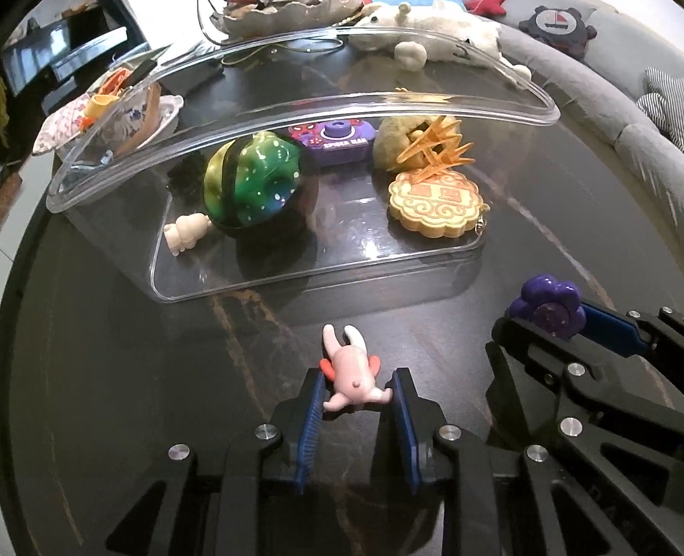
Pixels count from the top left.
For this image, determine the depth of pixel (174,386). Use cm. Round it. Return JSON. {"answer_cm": 13}
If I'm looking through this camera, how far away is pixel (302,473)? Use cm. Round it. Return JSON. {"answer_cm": 6}
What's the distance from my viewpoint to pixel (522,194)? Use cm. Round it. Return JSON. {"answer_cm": 19}
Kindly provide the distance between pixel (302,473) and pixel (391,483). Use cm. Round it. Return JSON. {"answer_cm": 6}
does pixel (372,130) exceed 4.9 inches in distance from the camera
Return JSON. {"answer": true}
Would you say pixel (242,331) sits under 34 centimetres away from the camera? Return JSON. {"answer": true}
